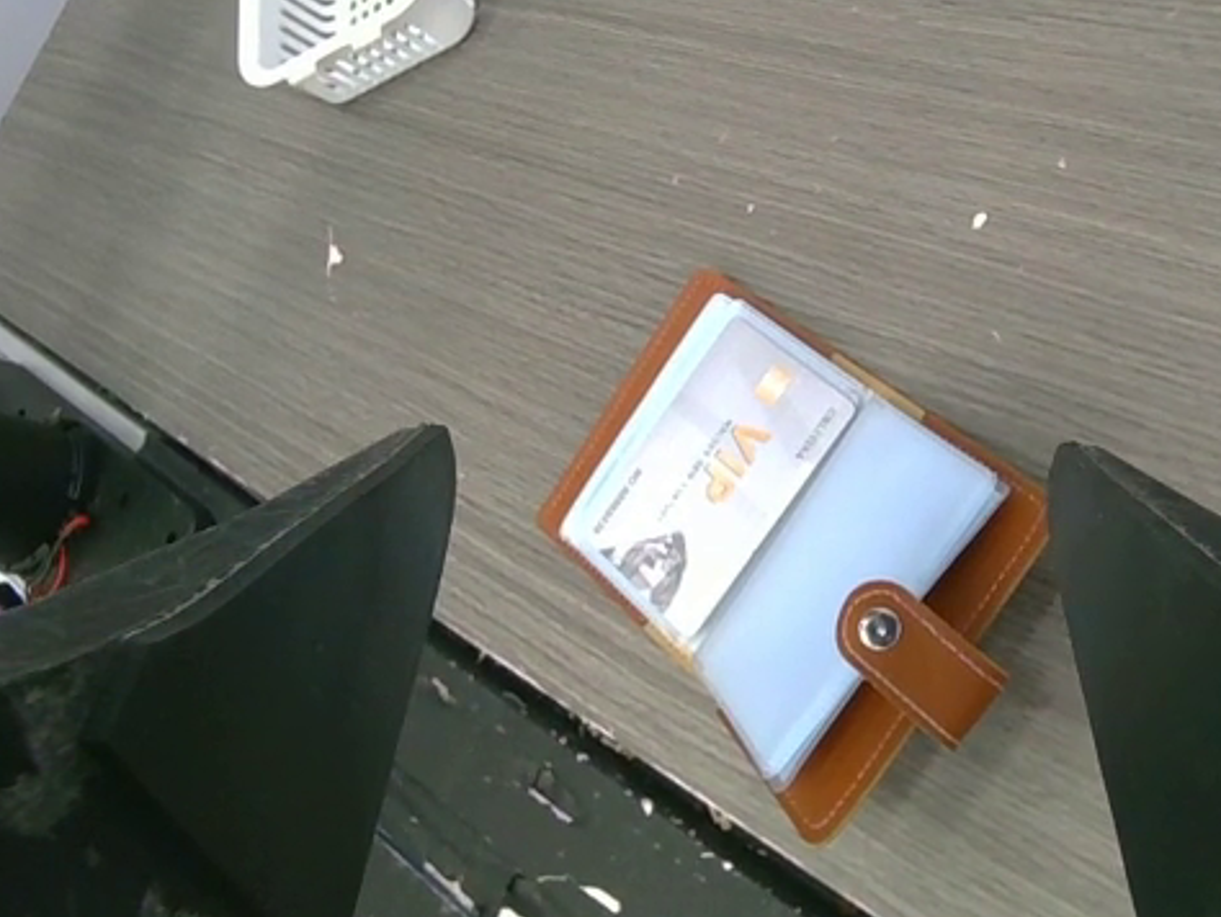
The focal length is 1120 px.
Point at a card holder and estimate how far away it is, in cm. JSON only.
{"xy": [933, 683], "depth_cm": 25.2}
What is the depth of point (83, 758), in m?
0.071
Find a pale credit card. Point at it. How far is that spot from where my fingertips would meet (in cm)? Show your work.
Where the fingertips would meet: pixel (738, 468), depth ≈ 14.9 cm
Pale credit card: pixel (750, 426), depth ≈ 33.9 cm
Forward = object depth − fingertip depth = 33.9 − 14.9 = 19.0 cm
Right of the fingertips ≈ 0.0 cm
Down from the fingertips ≈ 0.9 cm
Total distance = √(forward² + right² + down²) = √(19.0² + 0.0² + 0.9²) = 19.0 cm
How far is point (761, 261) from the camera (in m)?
0.369
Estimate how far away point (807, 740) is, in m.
0.274
